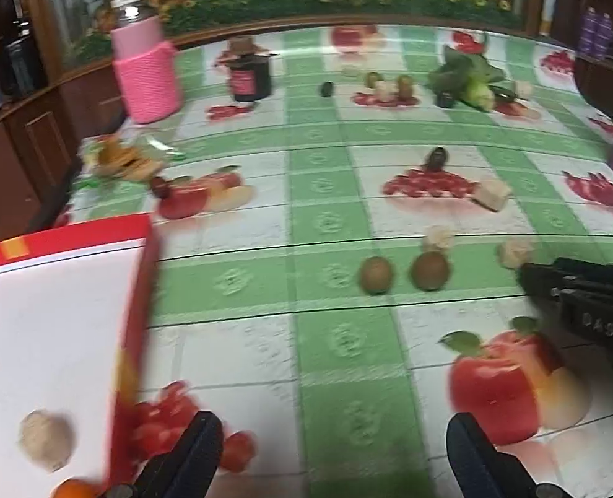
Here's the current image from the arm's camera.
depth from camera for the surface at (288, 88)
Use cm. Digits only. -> 51.5
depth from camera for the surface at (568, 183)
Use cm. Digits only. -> 32.0
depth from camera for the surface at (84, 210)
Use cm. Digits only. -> 33.4
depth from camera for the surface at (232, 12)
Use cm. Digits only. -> 113.8
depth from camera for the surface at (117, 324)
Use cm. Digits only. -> 21.6
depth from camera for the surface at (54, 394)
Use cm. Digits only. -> 17.8
